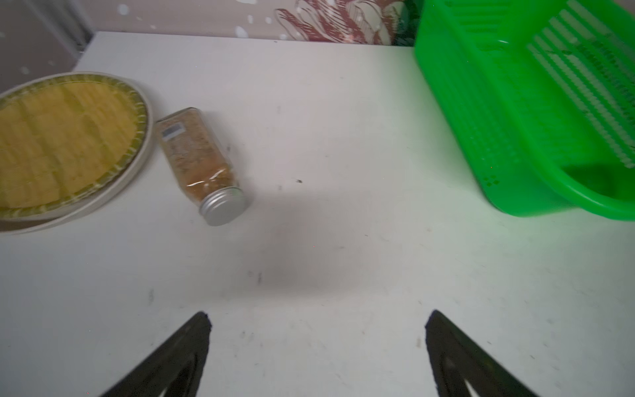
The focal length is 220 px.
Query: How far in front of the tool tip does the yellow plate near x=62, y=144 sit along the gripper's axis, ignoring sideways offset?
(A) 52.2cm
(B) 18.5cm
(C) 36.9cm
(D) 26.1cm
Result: (B)
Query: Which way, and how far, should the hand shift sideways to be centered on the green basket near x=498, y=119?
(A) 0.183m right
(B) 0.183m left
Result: (A)
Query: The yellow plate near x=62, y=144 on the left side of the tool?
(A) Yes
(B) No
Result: (A)
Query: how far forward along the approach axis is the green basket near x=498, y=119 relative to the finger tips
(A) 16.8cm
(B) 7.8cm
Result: (A)
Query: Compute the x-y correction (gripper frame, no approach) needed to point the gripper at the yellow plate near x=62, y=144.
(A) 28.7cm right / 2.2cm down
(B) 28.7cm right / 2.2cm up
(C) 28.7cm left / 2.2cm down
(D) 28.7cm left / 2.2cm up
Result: (D)
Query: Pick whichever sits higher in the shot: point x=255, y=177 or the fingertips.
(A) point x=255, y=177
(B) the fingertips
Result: (A)
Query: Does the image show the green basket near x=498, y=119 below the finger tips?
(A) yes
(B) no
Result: (B)
